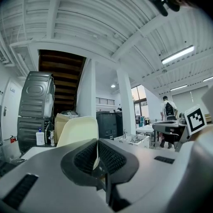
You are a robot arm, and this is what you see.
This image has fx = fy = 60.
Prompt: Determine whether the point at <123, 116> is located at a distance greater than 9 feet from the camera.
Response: No.

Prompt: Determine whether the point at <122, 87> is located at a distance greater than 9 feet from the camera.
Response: No.

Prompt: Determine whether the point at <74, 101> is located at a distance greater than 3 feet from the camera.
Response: Yes.

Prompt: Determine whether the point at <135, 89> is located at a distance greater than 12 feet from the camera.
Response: Yes.

